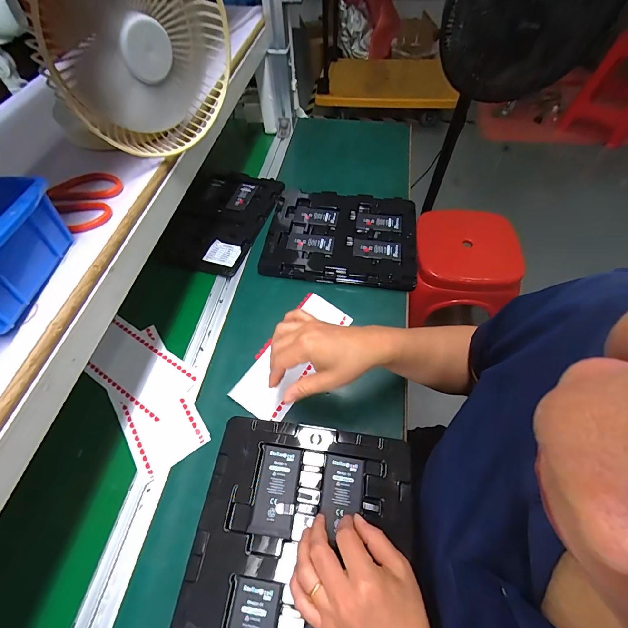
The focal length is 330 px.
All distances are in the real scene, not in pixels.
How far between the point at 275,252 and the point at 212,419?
0.301 m

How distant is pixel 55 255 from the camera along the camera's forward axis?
1.016ft

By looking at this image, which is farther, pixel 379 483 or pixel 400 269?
pixel 400 269

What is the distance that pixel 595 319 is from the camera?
0.224m

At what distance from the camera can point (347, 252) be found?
606mm

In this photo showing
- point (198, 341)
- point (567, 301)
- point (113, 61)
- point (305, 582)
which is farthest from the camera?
point (198, 341)

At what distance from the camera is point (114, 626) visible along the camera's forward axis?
0.347m

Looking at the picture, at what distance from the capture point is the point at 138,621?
35.3 centimetres

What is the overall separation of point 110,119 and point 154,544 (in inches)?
18.95

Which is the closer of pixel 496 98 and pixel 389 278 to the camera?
pixel 389 278

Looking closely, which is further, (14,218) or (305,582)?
(305,582)

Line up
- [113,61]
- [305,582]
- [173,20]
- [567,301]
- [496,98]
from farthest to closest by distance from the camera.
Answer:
[496,98]
[173,20]
[113,61]
[305,582]
[567,301]

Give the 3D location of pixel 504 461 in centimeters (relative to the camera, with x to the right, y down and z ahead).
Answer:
(14.3, 11.0, 24.7)

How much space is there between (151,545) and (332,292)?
1.412 ft

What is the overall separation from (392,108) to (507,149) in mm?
741

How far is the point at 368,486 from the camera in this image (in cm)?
36.4

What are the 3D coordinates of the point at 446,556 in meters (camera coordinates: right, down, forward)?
(0.110, 0.201, 0.273)

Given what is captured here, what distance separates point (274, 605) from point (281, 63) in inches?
36.27

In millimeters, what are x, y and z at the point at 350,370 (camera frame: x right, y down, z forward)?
(39, 59, 345)

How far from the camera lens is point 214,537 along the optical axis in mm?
339

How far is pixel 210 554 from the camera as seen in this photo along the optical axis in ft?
1.089

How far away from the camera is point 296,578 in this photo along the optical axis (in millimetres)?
298

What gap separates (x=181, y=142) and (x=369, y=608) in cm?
52.1
